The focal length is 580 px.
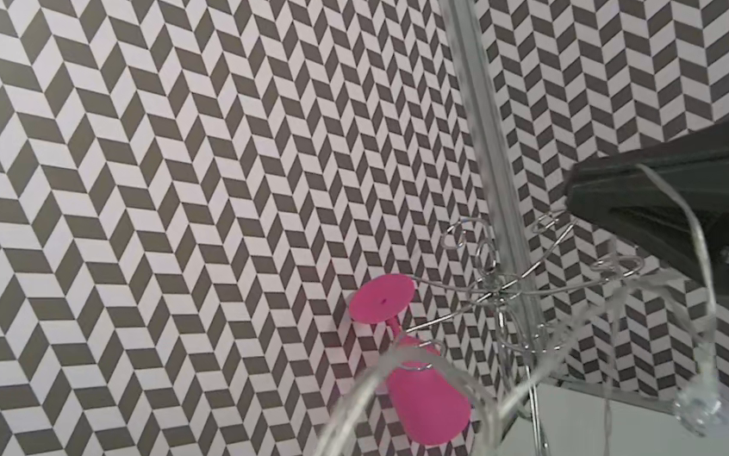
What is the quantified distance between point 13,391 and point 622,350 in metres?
0.827

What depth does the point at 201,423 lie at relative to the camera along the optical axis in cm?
55.4

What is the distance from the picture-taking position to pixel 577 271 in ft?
3.018

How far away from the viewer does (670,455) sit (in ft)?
2.708

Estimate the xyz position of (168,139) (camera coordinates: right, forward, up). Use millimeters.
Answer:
(-177, 497, 74)

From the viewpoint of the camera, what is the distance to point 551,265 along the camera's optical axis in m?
0.941

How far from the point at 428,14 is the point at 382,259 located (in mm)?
307

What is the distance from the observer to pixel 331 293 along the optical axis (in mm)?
680

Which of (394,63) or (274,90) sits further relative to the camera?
(394,63)

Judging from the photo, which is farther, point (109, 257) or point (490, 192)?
point (490, 192)

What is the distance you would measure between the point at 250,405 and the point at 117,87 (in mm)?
328

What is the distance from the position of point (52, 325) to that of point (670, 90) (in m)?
0.691

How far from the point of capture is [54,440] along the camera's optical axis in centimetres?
44.1

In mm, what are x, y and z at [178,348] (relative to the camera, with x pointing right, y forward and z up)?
(-174, 528, -106)

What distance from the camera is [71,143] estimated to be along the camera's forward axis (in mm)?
426

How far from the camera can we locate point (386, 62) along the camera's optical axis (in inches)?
28.42

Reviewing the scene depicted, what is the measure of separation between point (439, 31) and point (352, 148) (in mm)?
226

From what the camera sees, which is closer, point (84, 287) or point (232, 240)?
point (84, 287)

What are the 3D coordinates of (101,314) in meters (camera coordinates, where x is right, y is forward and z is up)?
(-0.223, 0.463, -0.070)

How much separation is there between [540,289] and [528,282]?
21mm

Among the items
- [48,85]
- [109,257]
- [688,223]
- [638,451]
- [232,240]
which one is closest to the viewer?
[688,223]

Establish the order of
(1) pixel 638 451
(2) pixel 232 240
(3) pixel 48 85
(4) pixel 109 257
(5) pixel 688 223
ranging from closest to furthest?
(5) pixel 688 223 → (3) pixel 48 85 → (4) pixel 109 257 → (2) pixel 232 240 → (1) pixel 638 451

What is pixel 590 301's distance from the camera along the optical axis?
3.101ft
